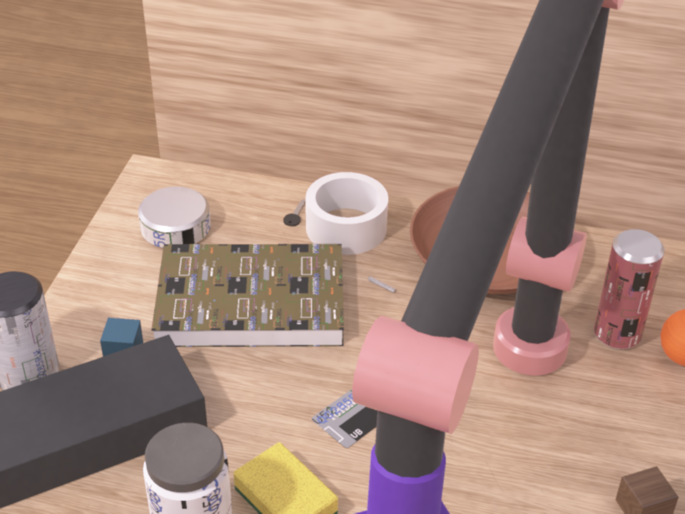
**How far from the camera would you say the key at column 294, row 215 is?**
~1.44 m.

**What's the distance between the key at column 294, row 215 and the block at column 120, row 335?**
~0.30 m.

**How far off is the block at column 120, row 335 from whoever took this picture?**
~1.23 m.

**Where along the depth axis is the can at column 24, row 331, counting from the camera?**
~1.16 m.

